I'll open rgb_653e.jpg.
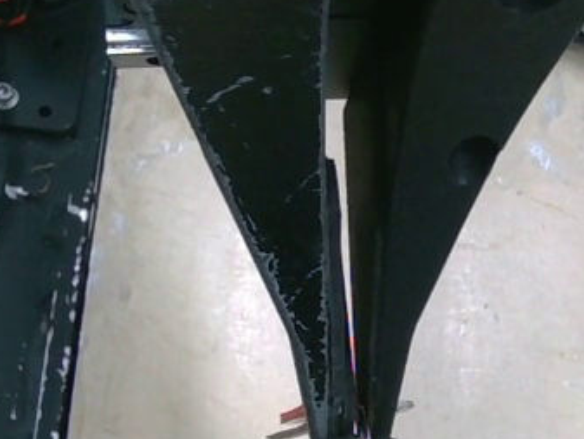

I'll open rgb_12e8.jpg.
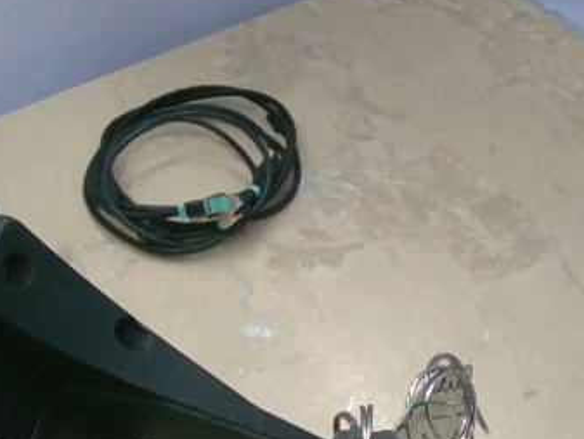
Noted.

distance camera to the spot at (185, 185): 63 cm
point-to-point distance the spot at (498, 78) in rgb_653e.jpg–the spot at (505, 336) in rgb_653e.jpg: 33 cm
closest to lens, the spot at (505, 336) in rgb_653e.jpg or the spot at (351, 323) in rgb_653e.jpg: The spot at (351, 323) in rgb_653e.jpg
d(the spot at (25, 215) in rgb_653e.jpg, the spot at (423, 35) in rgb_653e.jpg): 33 cm
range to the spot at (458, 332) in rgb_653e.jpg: 40 cm
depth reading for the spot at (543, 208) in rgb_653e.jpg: 44 cm
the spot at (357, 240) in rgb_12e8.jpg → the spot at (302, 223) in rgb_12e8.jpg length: 5 cm
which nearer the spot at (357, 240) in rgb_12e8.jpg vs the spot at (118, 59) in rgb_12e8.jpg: The spot at (357, 240) in rgb_12e8.jpg
